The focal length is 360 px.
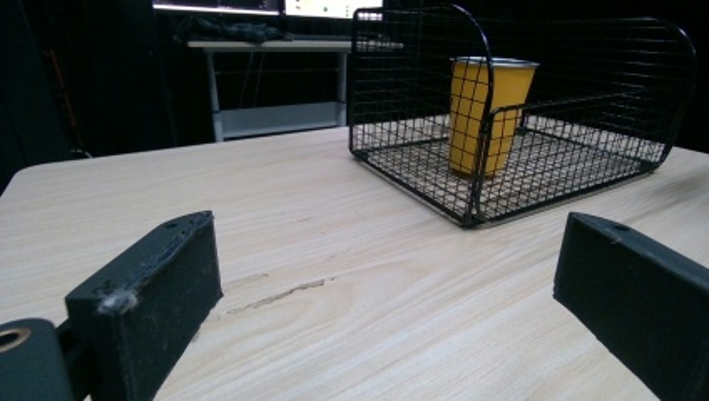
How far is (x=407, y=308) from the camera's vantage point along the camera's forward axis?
21.9 cm

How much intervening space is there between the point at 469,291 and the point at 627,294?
167 millimetres

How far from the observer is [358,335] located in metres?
0.20

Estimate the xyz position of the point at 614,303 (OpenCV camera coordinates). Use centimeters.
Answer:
(5.5, 2.2, 7.6)

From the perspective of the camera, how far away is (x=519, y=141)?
0.54 m

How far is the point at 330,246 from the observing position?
278 mm

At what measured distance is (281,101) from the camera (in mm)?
2372

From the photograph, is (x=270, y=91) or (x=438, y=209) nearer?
(x=438, y=209)

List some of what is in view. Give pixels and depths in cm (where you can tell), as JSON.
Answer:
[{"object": "cup", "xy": [507, 87], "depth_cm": 35.8}, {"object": "basket", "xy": [469, 179]}]

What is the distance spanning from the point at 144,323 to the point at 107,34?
1.92 m

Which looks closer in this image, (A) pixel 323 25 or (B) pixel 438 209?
(B) pixel 438 209

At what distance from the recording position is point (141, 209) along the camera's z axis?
318 millimetres

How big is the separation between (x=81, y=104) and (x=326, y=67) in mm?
1381

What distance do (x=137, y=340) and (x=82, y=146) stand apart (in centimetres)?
209.2

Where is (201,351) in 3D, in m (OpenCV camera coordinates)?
(-0.079, 0.078, 0.186)

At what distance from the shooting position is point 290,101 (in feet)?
7.86

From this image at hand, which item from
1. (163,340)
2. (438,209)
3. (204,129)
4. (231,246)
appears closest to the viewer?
(163,340)

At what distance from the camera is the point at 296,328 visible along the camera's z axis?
202 millimetres
